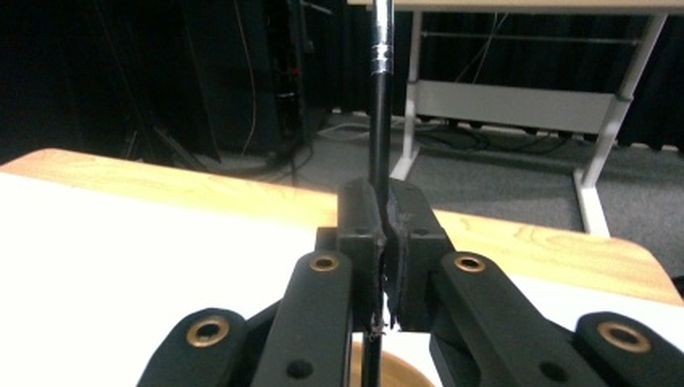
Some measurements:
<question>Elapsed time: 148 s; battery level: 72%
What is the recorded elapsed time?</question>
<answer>148 s</answer>
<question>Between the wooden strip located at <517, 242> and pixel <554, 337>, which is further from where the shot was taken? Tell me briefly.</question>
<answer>My answer is the wooden strip located at <517, 242>.</answer>
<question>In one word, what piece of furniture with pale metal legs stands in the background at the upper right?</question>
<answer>Table</answer>
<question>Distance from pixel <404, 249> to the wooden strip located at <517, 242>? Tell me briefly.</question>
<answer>Roughly 0.30 m.</answer>
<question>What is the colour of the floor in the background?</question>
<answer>Dark grey</answer>
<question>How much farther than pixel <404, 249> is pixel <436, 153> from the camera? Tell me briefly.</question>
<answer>Around 1.70 m, I think.</answer>
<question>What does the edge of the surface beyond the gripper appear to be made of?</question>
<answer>The edge appears to be made of light-coloured wood.</answer>
